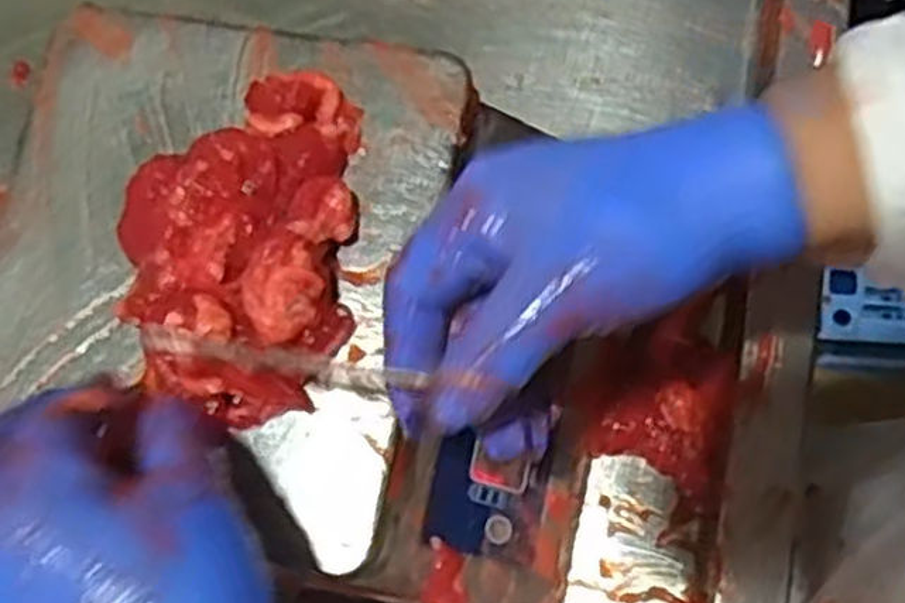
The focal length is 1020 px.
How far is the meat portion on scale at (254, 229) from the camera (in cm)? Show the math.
Opposite edges: (257, 80), (238, 431)
True span ≈ 13.8 cm
Span in pixels = √((257 - 238)² + (431 - 80)²) = 352 px
Depth = focal length · true span / span in pixels = 1020 · 13.8 / 352 = 40.0 cm
